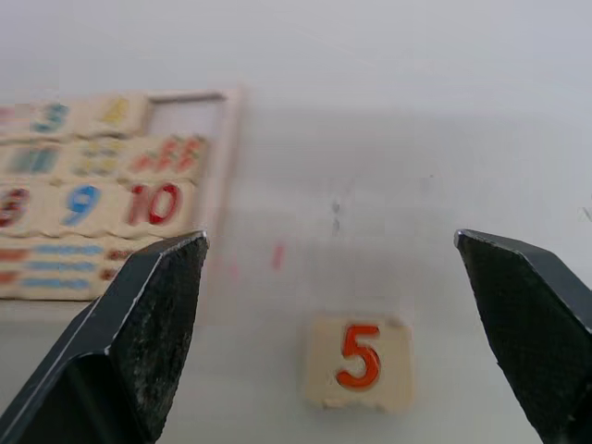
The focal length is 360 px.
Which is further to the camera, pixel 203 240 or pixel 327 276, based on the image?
pixel 327 276

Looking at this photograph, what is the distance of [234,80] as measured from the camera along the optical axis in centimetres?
19.3

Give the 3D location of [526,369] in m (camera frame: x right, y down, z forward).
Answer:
(0.046, 0.030, 0.071)

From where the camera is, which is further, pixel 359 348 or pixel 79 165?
pixel 79 165

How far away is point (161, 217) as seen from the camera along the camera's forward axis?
0.154m

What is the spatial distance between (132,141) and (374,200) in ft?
0.396

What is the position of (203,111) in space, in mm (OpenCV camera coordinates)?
(-47, -56, 185)

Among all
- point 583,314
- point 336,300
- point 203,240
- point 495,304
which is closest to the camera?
point 583,314

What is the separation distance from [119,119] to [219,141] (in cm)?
5.8

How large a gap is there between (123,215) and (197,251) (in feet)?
0.261

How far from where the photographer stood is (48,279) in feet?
0.483

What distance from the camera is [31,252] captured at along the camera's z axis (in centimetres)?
15.4

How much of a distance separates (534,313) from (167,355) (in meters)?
0.072

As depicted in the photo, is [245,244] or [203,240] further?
[245,244]

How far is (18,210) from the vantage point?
166 millimetres

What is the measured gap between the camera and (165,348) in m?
0.071

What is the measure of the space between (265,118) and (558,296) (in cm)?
14.6

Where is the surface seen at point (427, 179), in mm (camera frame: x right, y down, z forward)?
(56, -17, 151)

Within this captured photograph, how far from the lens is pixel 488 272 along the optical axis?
85mm

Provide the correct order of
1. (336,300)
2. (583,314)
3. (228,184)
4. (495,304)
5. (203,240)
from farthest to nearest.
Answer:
(228,184) > (336,300) > (203,240) > (495,304) > (583,314)

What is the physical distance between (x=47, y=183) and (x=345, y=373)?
16.1 cm

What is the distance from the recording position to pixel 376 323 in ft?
0.413

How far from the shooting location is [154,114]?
0.613 ft
